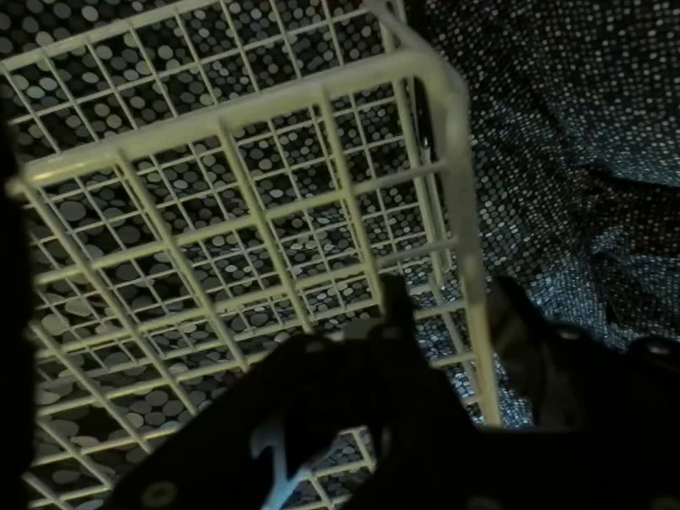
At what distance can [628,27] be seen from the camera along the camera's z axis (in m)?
0.393

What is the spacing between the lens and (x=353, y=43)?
18.22 inches

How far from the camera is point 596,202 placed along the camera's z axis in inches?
24.29

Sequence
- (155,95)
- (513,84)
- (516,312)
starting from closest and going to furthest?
(516,312), (155,95), (513,84)

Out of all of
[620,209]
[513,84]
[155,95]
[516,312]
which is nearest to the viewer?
[516,312]

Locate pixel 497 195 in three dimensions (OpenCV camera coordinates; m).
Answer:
(0.182, -0.068, 0.598)

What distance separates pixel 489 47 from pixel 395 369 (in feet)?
1.555

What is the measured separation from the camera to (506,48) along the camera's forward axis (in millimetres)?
505

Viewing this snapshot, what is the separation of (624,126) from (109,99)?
46.6cm

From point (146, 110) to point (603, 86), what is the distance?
1.340 ft

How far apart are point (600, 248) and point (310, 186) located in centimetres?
39.2

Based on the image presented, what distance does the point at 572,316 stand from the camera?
74.8 cm

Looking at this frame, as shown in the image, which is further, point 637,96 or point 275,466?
point 637,96

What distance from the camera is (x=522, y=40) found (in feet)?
1.613

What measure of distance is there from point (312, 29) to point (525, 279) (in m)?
0.419

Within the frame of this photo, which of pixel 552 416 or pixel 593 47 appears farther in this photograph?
pixel 593 47

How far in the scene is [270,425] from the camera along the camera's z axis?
9.8 cm

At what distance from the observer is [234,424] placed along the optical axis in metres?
0.094

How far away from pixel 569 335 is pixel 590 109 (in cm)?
42.9

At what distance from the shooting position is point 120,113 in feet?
1.573

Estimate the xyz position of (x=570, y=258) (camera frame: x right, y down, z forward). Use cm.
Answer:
(30.0, 0.4, 67.2)

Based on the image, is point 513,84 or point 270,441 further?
point 513,84

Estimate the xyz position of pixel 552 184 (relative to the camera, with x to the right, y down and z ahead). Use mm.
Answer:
(250, -83, 607)
